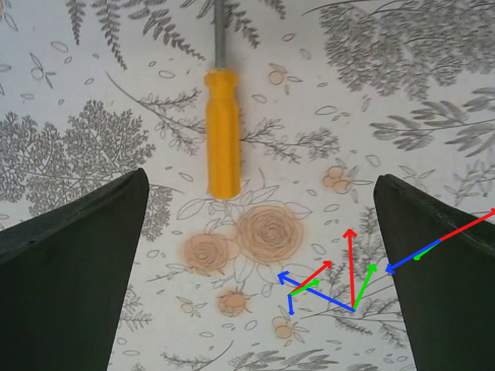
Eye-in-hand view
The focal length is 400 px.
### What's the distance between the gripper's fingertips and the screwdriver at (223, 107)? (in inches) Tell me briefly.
About 2.5 inches straight-line.

